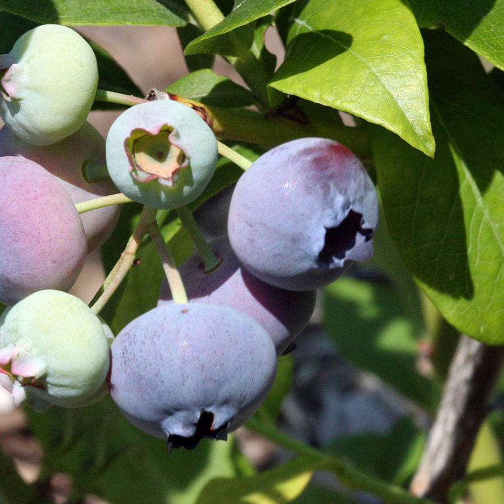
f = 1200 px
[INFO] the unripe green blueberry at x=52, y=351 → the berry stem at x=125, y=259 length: 1.5 centimetres
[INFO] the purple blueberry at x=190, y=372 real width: 1.6 centimetres
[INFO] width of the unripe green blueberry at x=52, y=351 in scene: 1.1 centimetres
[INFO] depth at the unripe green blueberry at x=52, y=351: 11.1 centimetres
